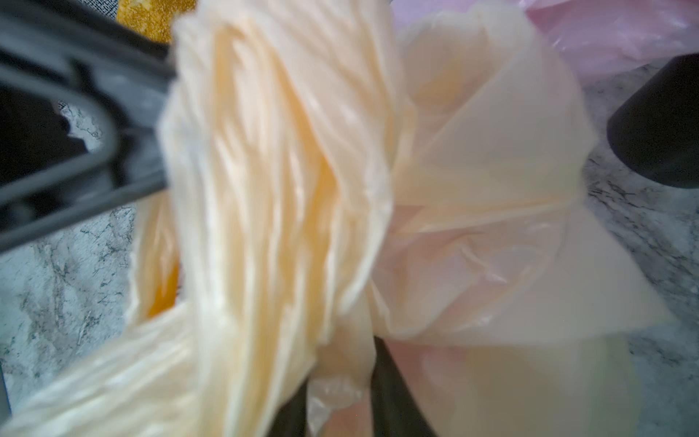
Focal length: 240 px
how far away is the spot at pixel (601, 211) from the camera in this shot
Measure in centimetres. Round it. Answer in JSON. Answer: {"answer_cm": 19}
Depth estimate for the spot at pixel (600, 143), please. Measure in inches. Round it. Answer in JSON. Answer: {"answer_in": 8}
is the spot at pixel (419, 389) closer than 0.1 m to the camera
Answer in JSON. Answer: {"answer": false}
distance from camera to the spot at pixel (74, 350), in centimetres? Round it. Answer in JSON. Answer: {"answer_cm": 26}
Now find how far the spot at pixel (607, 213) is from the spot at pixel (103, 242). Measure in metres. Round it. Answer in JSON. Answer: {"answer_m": 0.52}
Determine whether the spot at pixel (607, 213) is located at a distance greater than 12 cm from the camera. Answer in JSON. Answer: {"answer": true}
